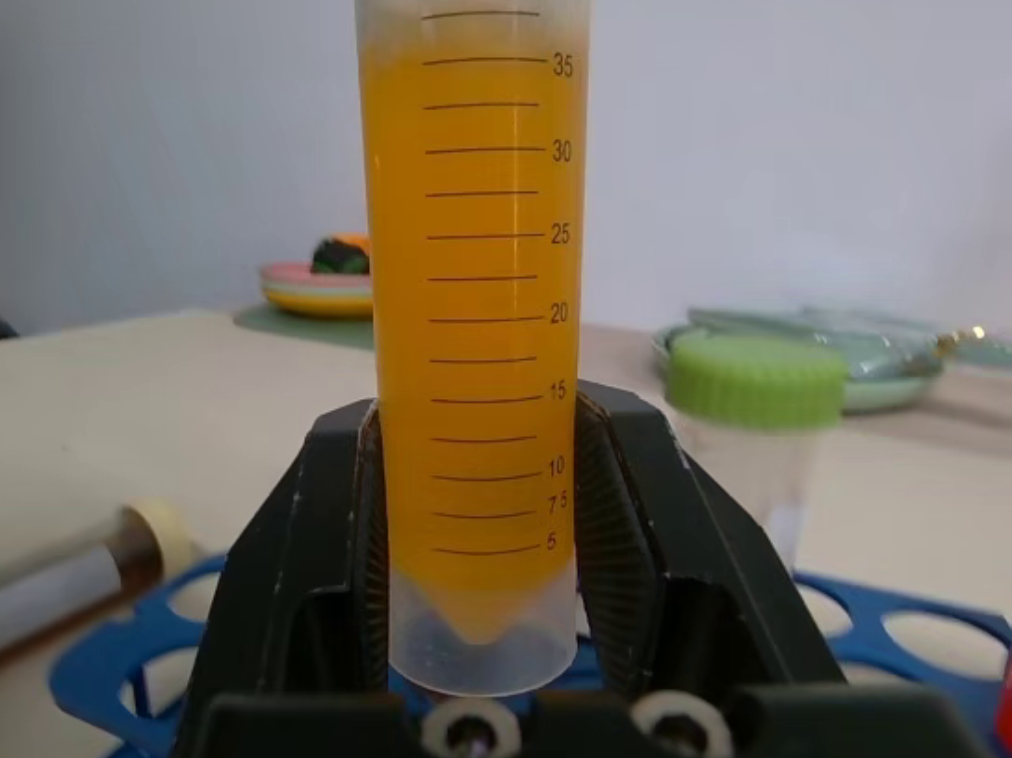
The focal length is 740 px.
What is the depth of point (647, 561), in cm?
6.6
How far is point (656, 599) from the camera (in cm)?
6.5
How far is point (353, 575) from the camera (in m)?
0.066
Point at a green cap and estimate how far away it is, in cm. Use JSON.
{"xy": [734, 379], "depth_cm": 13.9}
